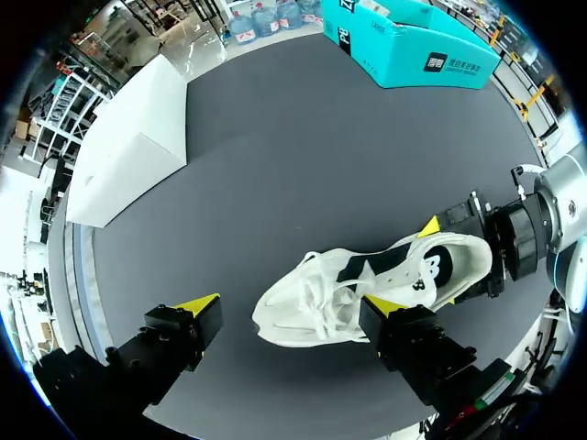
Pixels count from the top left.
Q1. The point at column 390, row 236 closer than 10 centimeters to the lens? Return a boolean.
A1. False

Q2. depth of the point at column 269, row 313
A2. 20.3 centimeters.

Q3. Tell me the distance between the camera and the point at column 333, row 86.
A3. 29.8 centimeters.

Q4. how far between the point at column 231, row 305 and the point at column 390, row 236
A4. 25.6 centimeters.

